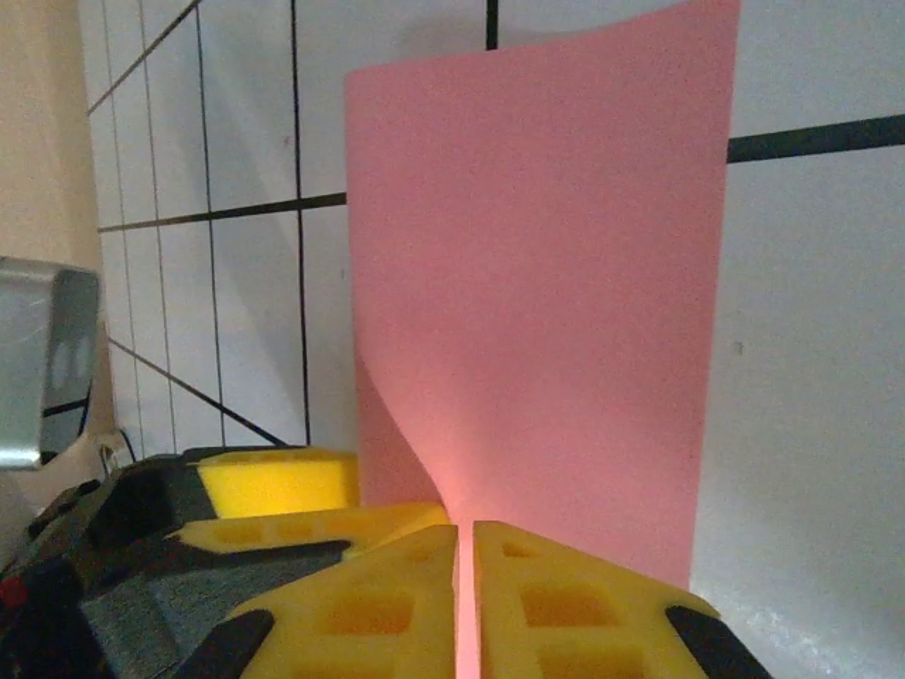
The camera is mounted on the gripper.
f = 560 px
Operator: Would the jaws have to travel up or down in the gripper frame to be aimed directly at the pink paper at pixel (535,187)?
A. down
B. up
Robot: B.
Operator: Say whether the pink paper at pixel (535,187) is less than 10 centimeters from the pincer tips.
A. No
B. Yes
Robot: B.
